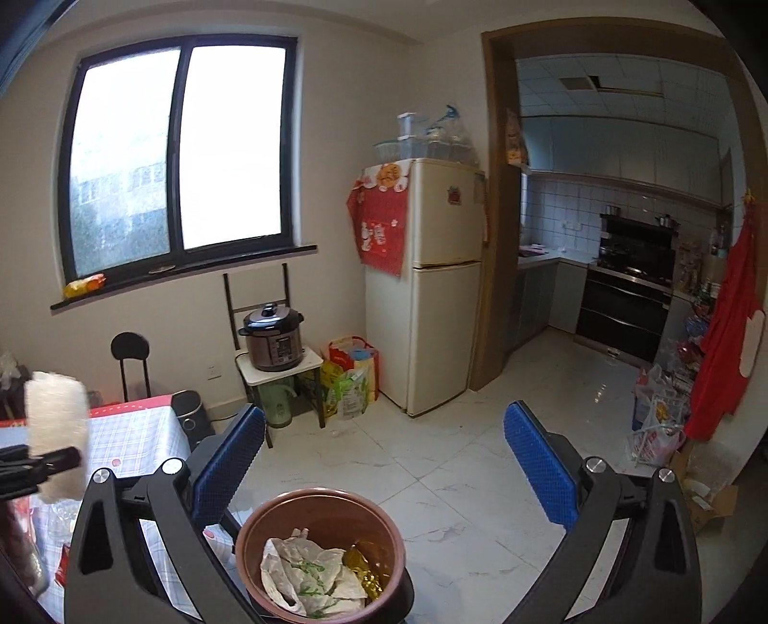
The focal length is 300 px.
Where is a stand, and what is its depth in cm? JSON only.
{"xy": [310, 365], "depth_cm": 135.3}
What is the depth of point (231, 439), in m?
0.086
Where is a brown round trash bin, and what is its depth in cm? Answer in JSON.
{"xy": [318, 551], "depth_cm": 41.7}
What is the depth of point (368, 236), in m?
1.545
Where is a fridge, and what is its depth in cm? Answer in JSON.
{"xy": [437, 288], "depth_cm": 138.2}
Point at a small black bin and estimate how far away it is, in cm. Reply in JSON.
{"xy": [192, 417], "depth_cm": 117.1}
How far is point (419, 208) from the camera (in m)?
1.203
